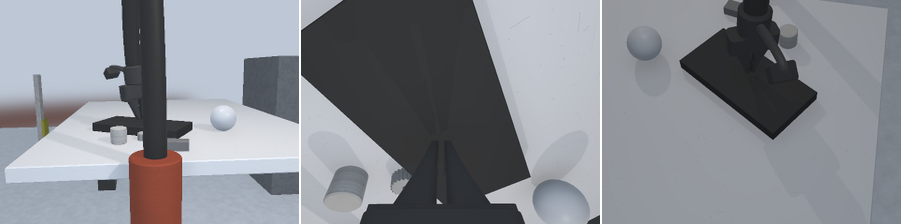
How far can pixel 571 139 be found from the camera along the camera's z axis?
229 millimetres

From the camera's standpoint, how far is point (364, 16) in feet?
0.320

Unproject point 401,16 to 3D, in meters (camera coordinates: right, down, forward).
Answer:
(-0.029, -0.055, 0.101)

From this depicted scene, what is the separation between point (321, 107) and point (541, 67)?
198mm

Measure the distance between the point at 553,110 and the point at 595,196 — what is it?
0.270 meters

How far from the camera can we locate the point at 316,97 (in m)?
0.139

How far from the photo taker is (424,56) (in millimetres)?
116

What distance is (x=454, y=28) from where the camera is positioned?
4.34 inches

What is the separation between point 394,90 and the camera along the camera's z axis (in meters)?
0.125

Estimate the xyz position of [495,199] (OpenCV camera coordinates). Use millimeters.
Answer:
(72, 143, 285)

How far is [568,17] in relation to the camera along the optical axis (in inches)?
5.65

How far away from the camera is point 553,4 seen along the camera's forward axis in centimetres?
13.6

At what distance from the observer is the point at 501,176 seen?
211 mm

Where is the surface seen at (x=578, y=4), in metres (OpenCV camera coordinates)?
(0.095, -0.080, 0.140)
